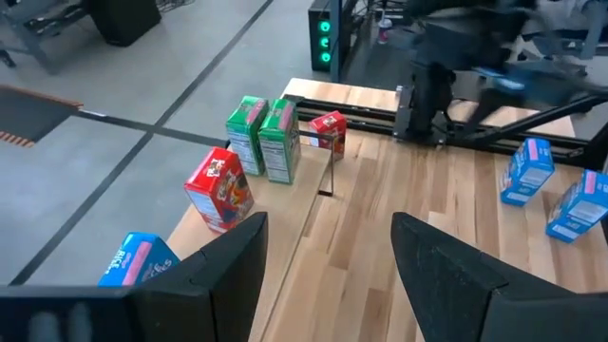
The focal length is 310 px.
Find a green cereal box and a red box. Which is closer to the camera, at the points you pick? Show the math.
Green cereal box: pixel (279, 134), depth ≈ 43.6 cm
Red box: pixel (216, 186), depth ≈ 39.0 cm
Depths: 39.0 < 43.6
Closer: red box
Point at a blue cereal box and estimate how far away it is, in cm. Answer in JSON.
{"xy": [144, 257], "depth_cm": 32.8}
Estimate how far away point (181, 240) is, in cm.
47.1
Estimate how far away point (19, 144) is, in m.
2.13
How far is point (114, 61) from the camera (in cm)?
278.7
